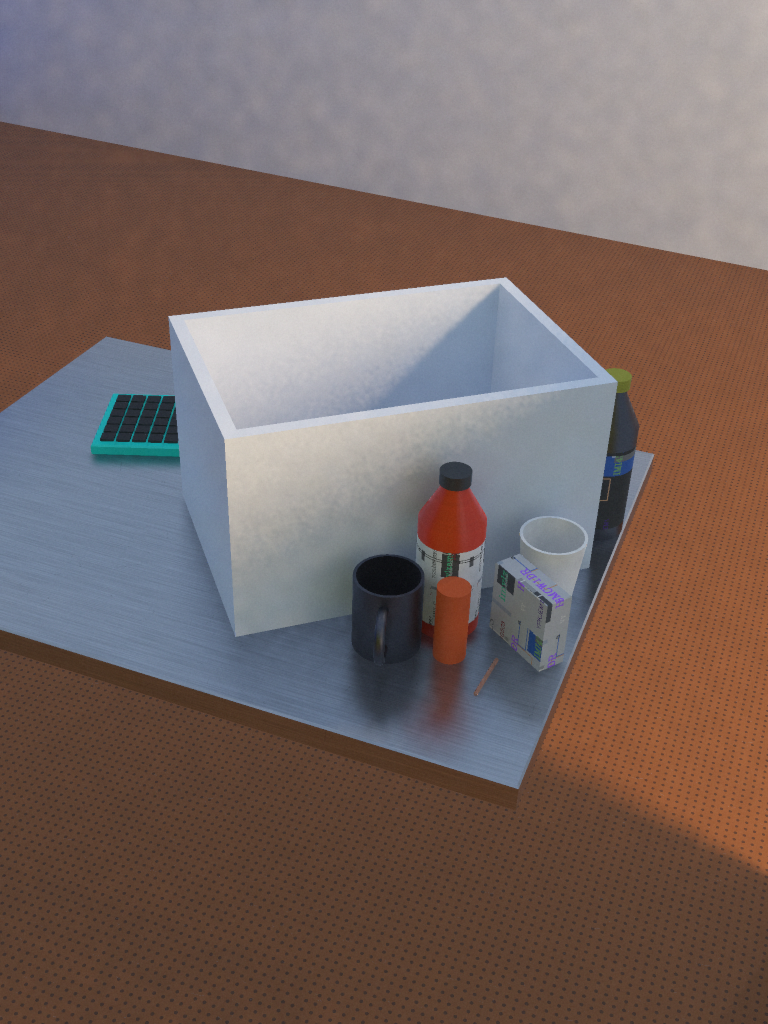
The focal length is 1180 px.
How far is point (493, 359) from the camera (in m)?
1.36
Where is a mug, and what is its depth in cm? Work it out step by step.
Position in the image: (383, 616)
Opposite edges: (388, 554), (388, 663)
Size in pixels = 663 - 554 = 109 px
Real size ≈ 10.3 cm
Depth = focal length × real size / size in pixels = 1180 × 10.3 / 109 = 111.5 cm
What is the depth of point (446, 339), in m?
1.33
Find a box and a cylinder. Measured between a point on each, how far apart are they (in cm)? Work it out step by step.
Box: at (530, 612), depth ≈ 109.1 cm
Cylinder: at (451, 620), depth ≈ 108.5 cm
Difference in the image plane ≈ 7.3 cm
Depth difference = 109.1 - 108.5 = 0.6 cm
Total distance = √(difference in the image plane² + depth difference²) = √(7.3² + 0.6²) = 7.3 cm
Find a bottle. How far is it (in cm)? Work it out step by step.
Position in the image: (451, 540)
Opposite edges: (416, 548), (483, 552)
Size in pixels = √((483 - 416)² + (552 - 548)²) = 67 px
Real size ≈ 6.2 cm
Depth = focal length × real size / size in pixels = 1180 × 6.2 / 67 = 109.2 cm
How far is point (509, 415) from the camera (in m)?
1.10
